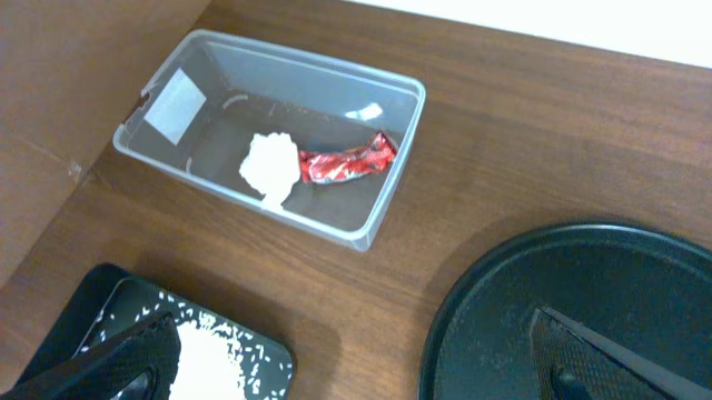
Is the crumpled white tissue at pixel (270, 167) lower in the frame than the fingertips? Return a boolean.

false

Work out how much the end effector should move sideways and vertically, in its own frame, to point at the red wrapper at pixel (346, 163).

left by 1.3 centimetres / down by 7.7 centimetres

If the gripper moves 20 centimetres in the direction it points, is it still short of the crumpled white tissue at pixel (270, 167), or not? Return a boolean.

true

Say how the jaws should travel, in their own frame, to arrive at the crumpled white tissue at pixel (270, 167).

left by 10.6 centimetres / down by 8.6 centimetres / forward by 34.6 centimetres

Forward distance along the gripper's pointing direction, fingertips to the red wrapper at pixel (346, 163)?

33.4 centimetres

